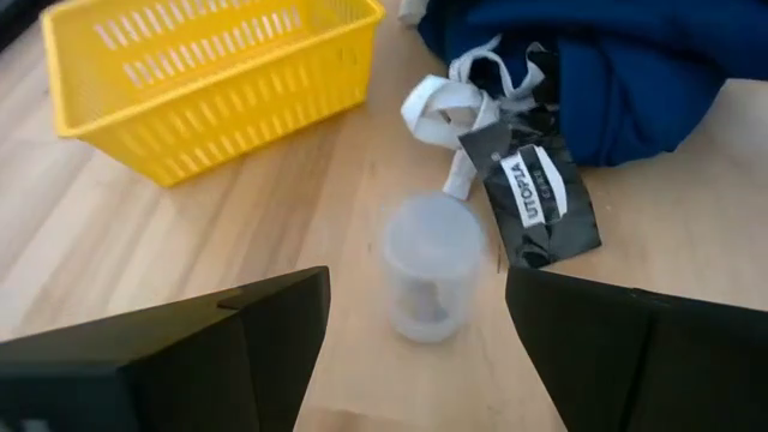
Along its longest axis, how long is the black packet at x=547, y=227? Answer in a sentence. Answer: My estimate is 6.8 cm.
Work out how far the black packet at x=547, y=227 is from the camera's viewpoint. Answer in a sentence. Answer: I'd estimate 16.9 cm.
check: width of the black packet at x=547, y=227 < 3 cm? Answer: no
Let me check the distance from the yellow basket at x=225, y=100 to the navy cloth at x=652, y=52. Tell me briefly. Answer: Somewhere around 18.8 cm.
